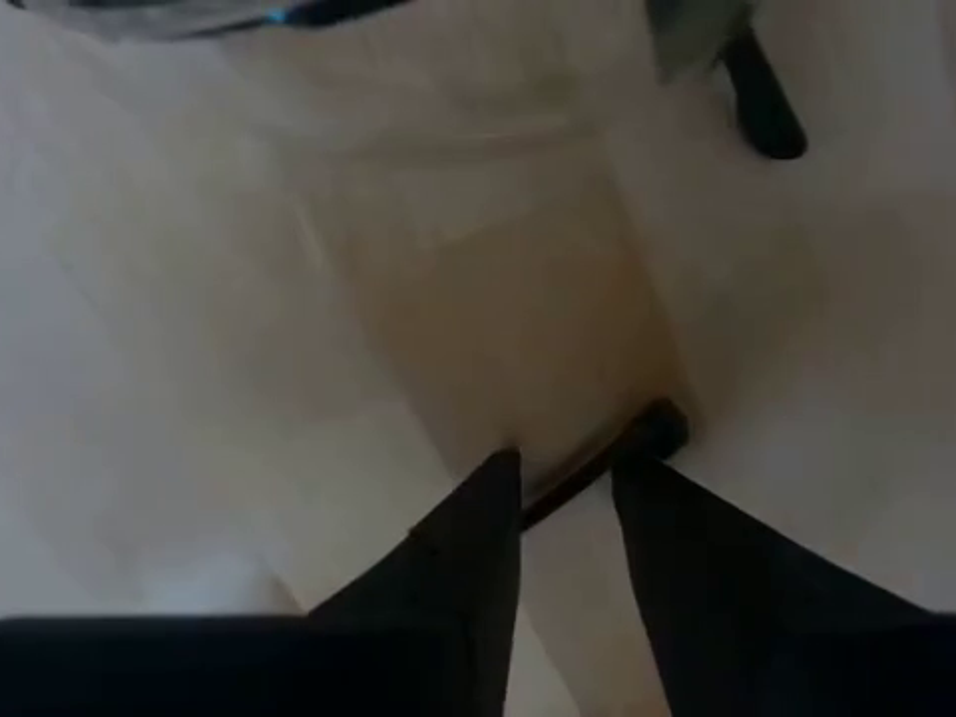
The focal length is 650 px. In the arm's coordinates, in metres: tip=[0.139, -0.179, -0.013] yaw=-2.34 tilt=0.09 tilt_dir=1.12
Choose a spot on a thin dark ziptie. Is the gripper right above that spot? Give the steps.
Thin dark ziptie: pixel (600, 453)
Spot straight below the gripper: (579, 476)
Offset right in the picture ≈ 0.004 m
Offset up in the picture ≈ 0.005 m
Picture right, in the arm's axes = (cos(yaw), sin(yaw)) = (cos(-2.34), sin(-2.34)) = (-0.696, -0.718)
Picture up, in the arm's axes = (-sin(yaw), cos(yaw)) = (0.718, -0.696)
Move = offset right × picture right + offset up × picture up = 0.004 × (-0.696, -0.718) + 0.005 × (0.718, -0.696) = (0.001, -0.006) m
Goal = tip + move = (0.139, -0.179) + (0.001, -0.006) = (0.140, -0.185) m
Length of the move = √(0.001² + (-0.006)²) = 0.006 m
Lined up (within 0.02 m)? 0.006 < 0.02, so yes
